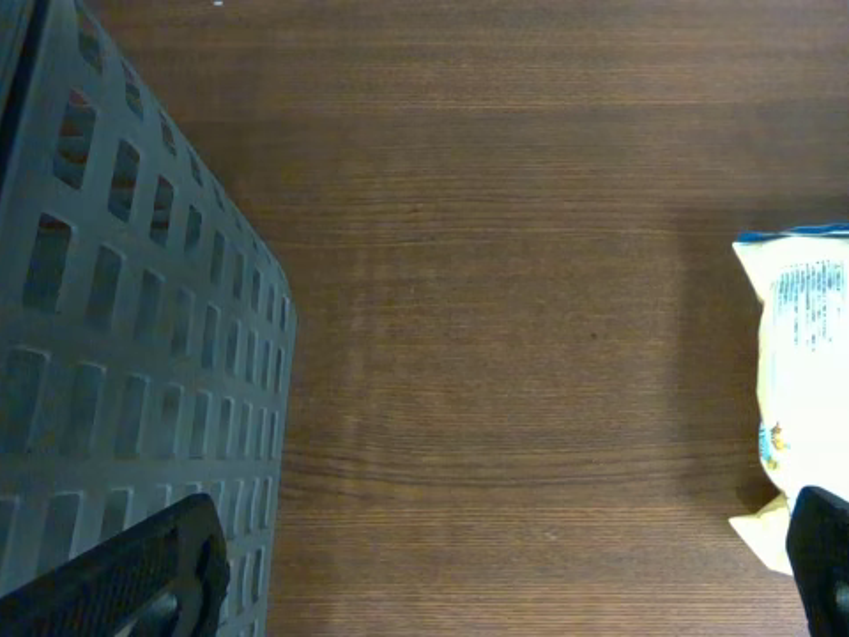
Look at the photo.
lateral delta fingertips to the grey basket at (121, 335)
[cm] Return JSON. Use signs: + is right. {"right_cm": -11.8}
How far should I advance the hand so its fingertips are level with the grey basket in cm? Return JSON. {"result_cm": 8.4}
